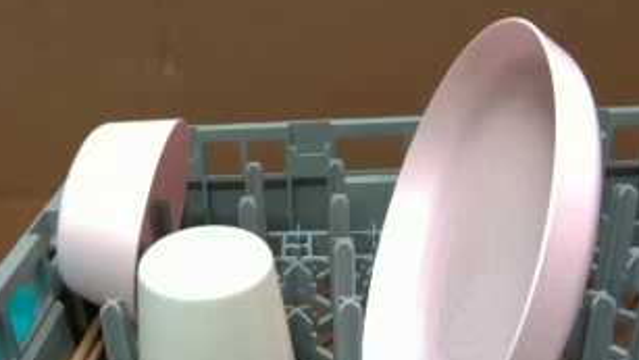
camera depth of the surface at (x=11, y=55) (cm): 59.1
depth order the surface at (x=288, y=177) vs the surface at (x=167, y=213) - farther: surface at (x=288, y=177)
lens-to-surface at (x=290, y=53) distance (cm): 58.4
viewer distance to the surface at (x=32, y=184) (cm): 64.2
distance from camera to the surface at (x=454, y=180) (cm): 33.9
depth at the surface at (x=488, y=286) (cm): 28.9
the surface at (x=32, y=184) to the surface at (x=167, y=213) dist (cm): 33.4
